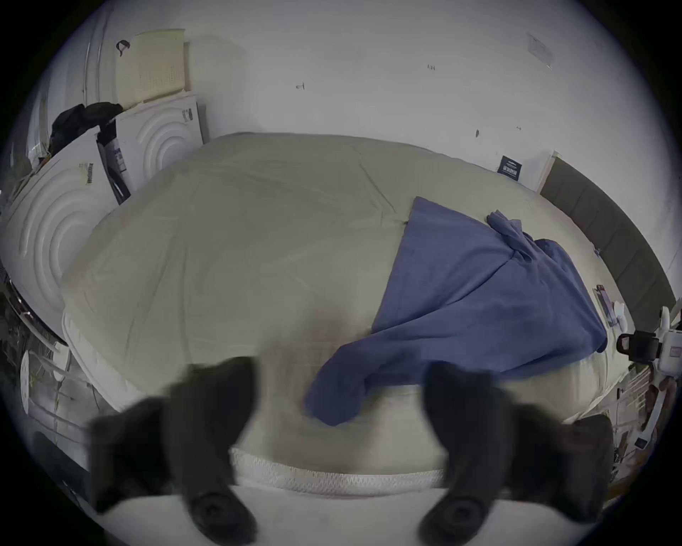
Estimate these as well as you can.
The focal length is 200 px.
[INFO] depth at the spot at pixel (398, 395) (inches): 6
[INFO] the spot at pixel (286, 387) depth value (inches): 6
[INFO] range to the spot at pixel (411, 304) (inches): 9
